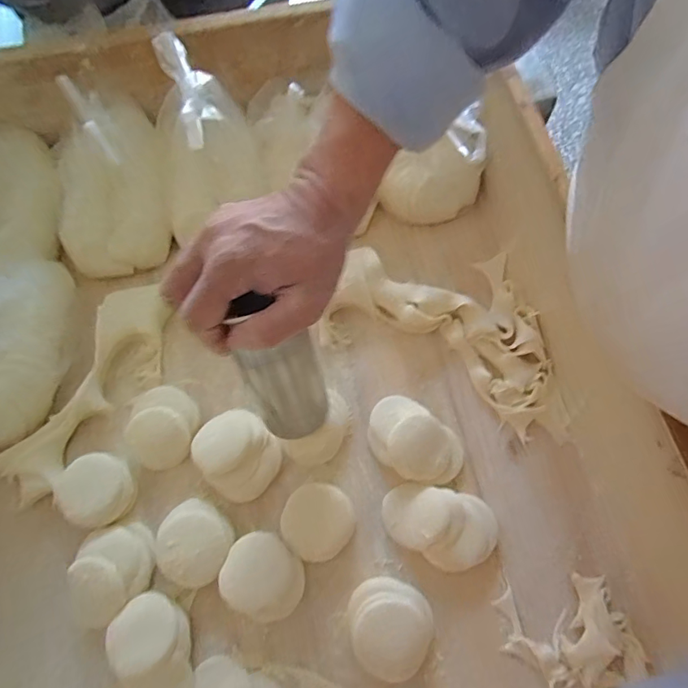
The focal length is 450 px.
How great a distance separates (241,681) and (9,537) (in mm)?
256

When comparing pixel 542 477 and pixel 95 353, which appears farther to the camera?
pixel 95 353

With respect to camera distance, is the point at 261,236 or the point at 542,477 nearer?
the point at 261,236

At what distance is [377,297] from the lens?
19.14 inches

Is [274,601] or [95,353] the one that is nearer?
[274,601]

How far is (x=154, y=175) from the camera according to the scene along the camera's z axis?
506 mm

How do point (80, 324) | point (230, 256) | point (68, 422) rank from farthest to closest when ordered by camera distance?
point (80, 324) → point (68, 422) → point (230, 256)

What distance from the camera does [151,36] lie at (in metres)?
0.502

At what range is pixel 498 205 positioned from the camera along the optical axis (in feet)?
1.661

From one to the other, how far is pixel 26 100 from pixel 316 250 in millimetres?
497

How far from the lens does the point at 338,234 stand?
260 millimetres

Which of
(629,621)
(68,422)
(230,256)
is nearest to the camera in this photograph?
(230,256)

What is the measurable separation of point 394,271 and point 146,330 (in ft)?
0.912

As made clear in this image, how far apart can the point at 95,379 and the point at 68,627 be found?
8.81 inches

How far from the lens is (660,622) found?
1.157ft

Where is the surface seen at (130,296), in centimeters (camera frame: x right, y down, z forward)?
(-23.1, -4.9, 49.3)

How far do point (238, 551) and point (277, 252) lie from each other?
0.268m

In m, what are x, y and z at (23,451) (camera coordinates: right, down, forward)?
(-0.300, 0.102, 0.418)

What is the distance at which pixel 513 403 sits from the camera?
1.417 ft

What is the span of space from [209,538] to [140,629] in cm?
8.6

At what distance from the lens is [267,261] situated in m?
0.246

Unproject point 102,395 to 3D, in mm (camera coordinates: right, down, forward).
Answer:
(-241, 53, 448)

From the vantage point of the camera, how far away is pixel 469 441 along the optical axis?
42.5 centimetres
